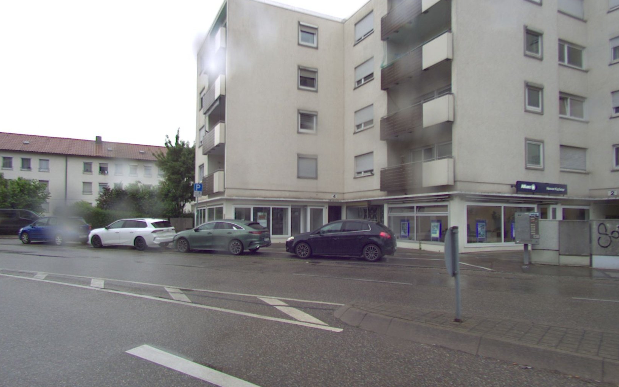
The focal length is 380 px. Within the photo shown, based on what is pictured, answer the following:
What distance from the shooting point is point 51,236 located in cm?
1898

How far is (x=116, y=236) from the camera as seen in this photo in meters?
17.4

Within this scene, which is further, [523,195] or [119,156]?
[119,156]

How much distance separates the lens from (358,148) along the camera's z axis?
943 inches

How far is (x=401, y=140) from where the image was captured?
21972mm

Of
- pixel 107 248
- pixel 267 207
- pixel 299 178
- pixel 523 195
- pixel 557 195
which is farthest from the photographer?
pixel 267 207

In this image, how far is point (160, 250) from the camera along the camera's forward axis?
16.7m

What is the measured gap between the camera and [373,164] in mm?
22446

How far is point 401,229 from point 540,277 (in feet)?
30.1

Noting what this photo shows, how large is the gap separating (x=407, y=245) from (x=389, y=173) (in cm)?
375

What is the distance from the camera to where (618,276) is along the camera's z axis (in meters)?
10.2

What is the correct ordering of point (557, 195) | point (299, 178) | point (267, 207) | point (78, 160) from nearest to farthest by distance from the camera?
point (557, 195), point (299, 178), point (267, 207), point (78, 160)

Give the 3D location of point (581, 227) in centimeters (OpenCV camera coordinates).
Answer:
(860, 105, 1268)

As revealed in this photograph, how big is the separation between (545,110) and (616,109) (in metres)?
4.10

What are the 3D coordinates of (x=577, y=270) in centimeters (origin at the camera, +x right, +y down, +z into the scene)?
(845, 239, 1258)

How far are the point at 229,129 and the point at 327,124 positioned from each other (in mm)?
6621

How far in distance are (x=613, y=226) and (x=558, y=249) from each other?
1.57m

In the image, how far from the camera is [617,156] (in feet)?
69.0

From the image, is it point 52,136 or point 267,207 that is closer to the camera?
point 267,207

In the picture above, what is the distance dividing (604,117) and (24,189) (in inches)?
1603

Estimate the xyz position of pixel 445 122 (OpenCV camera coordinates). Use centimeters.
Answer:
(638, -324, 1845)

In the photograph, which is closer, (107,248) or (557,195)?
(107,248)

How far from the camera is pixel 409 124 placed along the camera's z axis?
64.0 feet
